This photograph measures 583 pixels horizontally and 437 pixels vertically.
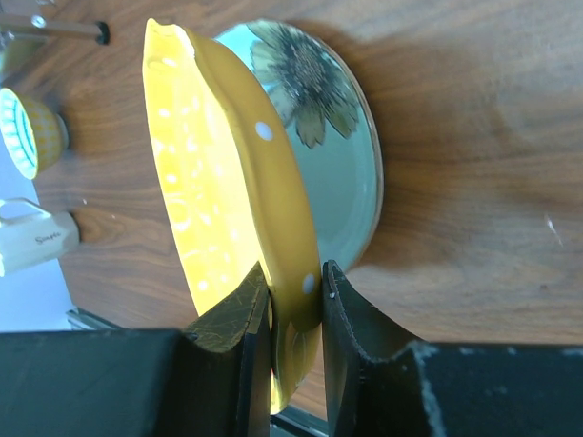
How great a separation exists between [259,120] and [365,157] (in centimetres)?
12.2

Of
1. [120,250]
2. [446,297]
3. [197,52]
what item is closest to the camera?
[197,52]

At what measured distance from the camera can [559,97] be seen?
17.2 cm

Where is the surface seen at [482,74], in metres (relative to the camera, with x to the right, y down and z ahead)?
(0.099, -0.075, 0.190)

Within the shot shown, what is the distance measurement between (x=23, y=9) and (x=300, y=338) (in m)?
0.42

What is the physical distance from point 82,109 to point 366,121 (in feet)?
1.42

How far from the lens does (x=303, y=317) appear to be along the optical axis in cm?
12.4

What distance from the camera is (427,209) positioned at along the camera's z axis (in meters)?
0.23

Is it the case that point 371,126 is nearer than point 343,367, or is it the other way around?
point 343,367

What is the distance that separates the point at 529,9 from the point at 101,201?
53.5cm

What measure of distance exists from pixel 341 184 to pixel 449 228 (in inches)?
2.88

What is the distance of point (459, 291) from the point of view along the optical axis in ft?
0.76

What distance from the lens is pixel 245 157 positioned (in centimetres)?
11.0

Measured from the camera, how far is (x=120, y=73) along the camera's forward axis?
1.349ft

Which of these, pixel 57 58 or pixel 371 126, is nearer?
pixel 371 126

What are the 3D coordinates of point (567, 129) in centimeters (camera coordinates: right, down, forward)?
(13.2, -4.3, 17.3)

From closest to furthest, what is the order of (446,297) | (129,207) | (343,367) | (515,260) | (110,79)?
(343,367) < (515,260) < (446,297) < (110,79) < (129,207)

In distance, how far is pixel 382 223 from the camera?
25.3cm

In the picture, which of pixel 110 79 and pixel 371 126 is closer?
pixel 371 126

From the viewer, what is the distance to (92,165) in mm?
522

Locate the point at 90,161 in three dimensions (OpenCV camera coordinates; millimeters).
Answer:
(-280, -80, 526)

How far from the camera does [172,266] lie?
0.46 meters

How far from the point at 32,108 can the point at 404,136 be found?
19.59 inches
